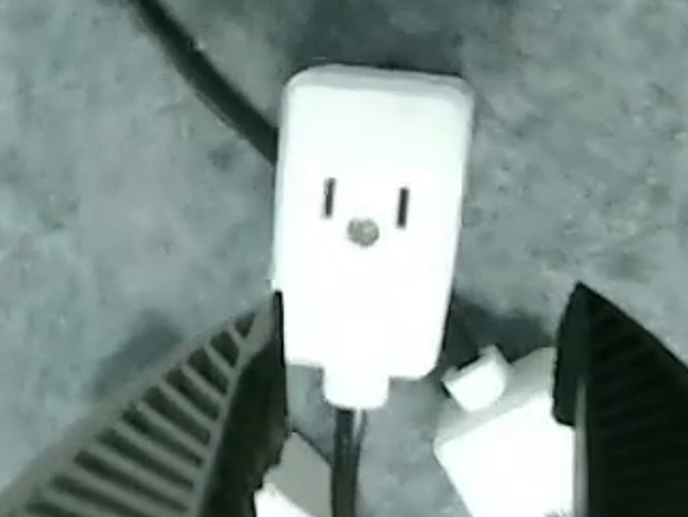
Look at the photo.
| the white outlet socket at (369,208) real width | 0.032 m |
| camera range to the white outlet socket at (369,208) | 0.161 m |
